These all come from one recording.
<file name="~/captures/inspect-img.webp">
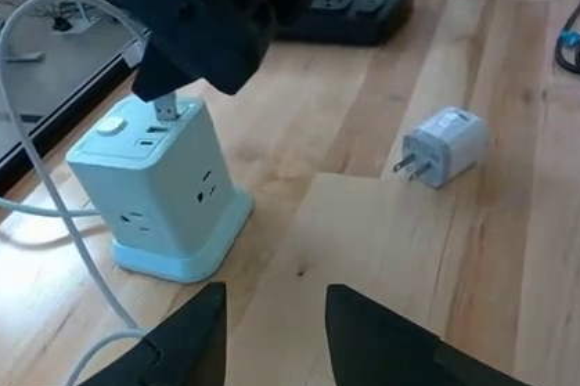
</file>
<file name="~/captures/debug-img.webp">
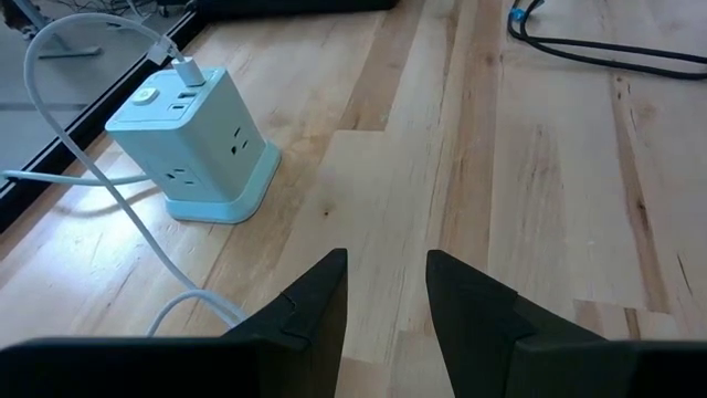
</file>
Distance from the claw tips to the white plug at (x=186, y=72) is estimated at 19.6 cm.
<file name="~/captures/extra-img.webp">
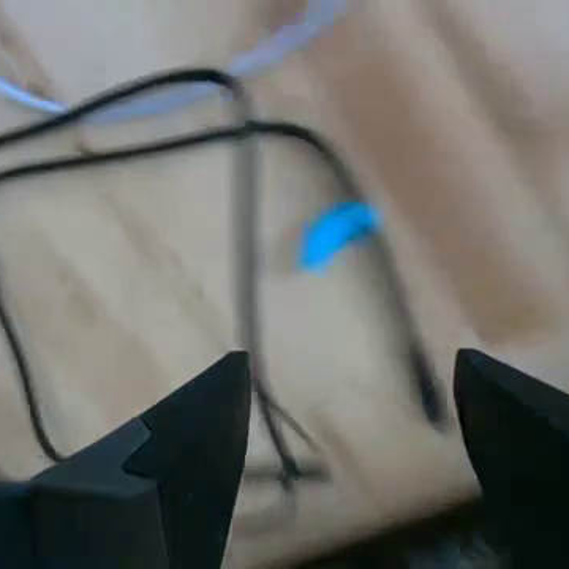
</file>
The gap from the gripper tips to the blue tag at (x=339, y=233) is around 10.3 cm.
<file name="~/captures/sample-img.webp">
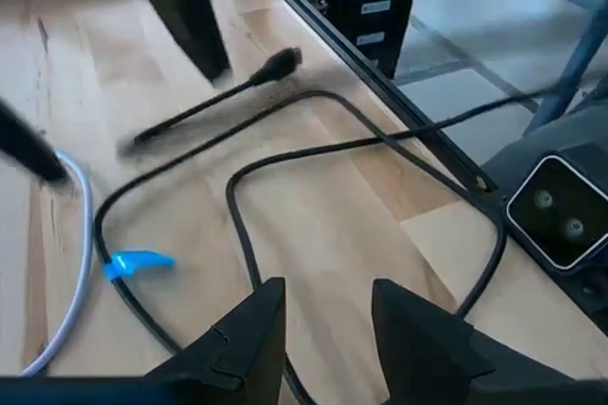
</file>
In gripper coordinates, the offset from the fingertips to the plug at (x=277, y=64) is 2.5 cm left, 6.8 cm up and 24.9 cm forward.
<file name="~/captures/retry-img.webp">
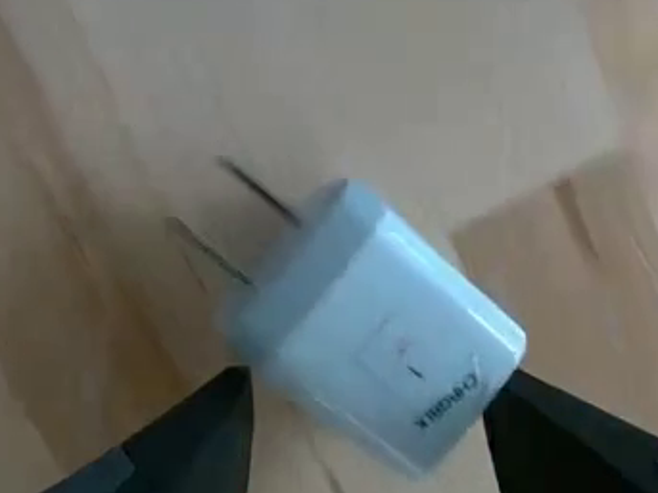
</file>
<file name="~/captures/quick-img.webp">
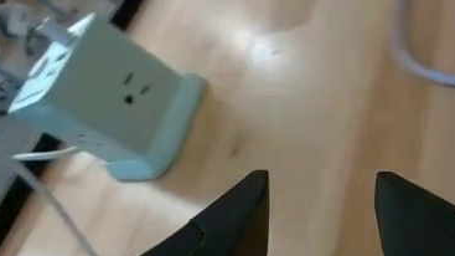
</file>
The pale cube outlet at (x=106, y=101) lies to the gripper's left.
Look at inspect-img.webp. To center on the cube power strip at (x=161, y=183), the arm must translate left.
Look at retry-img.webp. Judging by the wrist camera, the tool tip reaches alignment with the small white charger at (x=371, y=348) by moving up.
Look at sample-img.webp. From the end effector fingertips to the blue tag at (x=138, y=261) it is 11.9 cm.
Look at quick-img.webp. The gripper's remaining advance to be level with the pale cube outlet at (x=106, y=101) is 13.8 cm.
